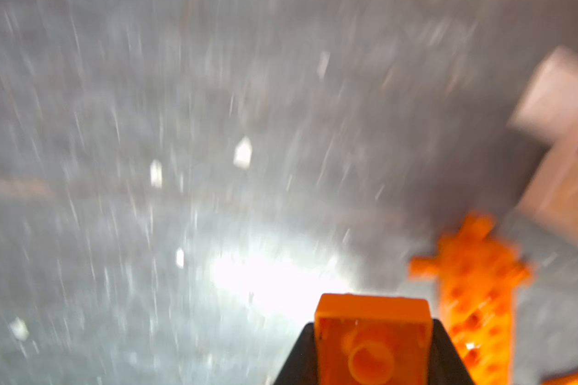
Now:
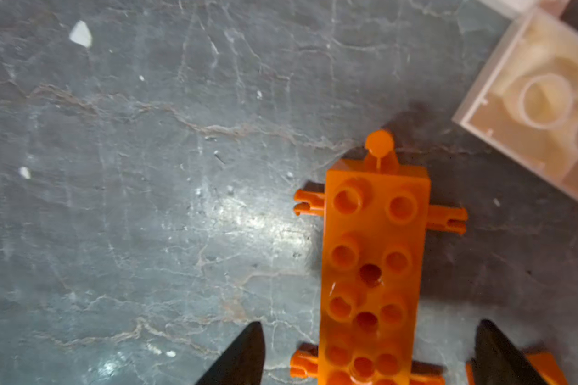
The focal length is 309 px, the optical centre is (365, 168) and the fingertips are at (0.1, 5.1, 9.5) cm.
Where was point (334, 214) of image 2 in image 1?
[450, 277]
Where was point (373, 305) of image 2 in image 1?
[478, 342]
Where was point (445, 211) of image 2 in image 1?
[518, 271]
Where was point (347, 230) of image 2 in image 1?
[459, 288]
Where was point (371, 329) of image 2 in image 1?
[477, 361]
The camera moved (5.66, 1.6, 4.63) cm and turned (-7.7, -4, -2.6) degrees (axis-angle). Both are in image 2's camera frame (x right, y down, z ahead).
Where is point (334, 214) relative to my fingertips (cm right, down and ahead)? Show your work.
Match in image 1: (450, 277)
Lens distortion: small
With the camera's turn undone = (450, 277) rotated by (7.7, 4, 2.6) degrees = (466, 238)
Disparity in x = 466 - 334 = 132 px
Pixels from centre = 466 - 365 = 101 px
Depth = (focal length × move right - pixels from centre × move ahead) / disparity = (309 × 5.66 - 101 × 4.63) / 132 = (1748.94 - 467.63) / 132 = 1281.31 / 132 = 9.7 cm
Right of the camera = (x - centre x) × depth / focal length = (334 - 365) × 9.7 / 309 = -1.0 cm
Down from the camera = (y - centre y) × depth / focal length = (214 - 168) × 9.7 / 309 = 1.4 cm
From the fingertips = (right, down, depth) - fingertips = (-1.0, 1.4, 9.7) - (0.1, 5.1, 9.5) = (-1.1, -3.7, 0.2) cm
Is that point where the fingertips would close? no
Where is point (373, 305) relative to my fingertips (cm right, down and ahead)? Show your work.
Match in image 1: (478, 342)
Lens distortion: small
With the camera's turn undone = (478, 342) rotated by (7.7, 4, 2.6) degrees = (488, 300)
Disparity in x = 488 - 373 = 115 px
Pixels from centre = 488 - 365 = 123 px
Depth = (focal length × move right - pixels from centre × move ahead) / disparity = (309 × 5.66 - 123 × 4.63) / 115 = (1748.94 - 569.49) / 115 = 1179.45 / 115 = 10.3 cm
Right of the camera ≈ 0.3 cm
Down from the camera ≈ 4.3 cm
From the fingertips = (right, down, depth) - fingertips = (0.3, 4.3, 10.3) - (0.1, 5.1, 9.5) = (0.2, -0.8, 0.8) cm
Is that point where the fingertips would close? maybe
